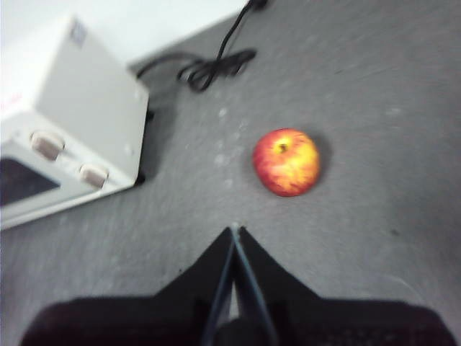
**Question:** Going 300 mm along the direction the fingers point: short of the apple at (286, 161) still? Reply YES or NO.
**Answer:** NO.

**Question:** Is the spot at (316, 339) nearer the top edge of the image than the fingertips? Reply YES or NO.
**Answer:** NO.

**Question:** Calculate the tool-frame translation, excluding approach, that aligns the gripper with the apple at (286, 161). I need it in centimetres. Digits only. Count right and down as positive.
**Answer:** 5.5, 4.4

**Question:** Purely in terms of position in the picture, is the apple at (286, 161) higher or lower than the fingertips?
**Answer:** Higher.

